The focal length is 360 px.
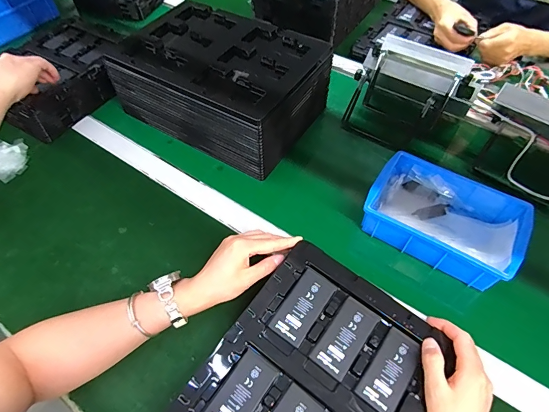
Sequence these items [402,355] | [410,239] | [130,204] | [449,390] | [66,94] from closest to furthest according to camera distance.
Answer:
[449,390]
[402,355]
[410,239]
[130,204]
[66,94]

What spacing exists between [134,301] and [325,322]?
0.237 metres

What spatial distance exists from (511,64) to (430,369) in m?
0.653

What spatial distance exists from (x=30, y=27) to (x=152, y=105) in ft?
1.769

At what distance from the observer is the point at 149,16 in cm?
93.8

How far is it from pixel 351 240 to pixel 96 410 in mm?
419

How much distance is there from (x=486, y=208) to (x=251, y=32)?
1.608 feet

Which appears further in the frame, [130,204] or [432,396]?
[130,204]

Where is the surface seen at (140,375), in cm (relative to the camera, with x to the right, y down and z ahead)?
(-16.3, 20.6, 43.1)

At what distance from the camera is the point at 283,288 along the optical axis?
44.4 cm

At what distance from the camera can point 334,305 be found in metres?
0.438

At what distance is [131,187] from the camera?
591 mm

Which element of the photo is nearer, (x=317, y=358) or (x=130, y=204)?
(x=317, y=358)

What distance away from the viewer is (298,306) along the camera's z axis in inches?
17.20

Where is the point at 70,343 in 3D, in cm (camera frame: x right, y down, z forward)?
(-23.1, 15.5, 39.7)

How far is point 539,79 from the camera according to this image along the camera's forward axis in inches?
28.82

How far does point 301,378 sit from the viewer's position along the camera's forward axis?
398mm

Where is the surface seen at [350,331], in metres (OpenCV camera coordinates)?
(0.088, 0.147, 0.421)

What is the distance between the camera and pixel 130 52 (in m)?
0.631

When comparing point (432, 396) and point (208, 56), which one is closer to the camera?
point (432, 396)

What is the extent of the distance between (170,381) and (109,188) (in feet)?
1.059

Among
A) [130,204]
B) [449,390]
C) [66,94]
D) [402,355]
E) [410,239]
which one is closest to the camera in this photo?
[449,390]

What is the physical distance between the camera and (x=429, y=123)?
62.4cm
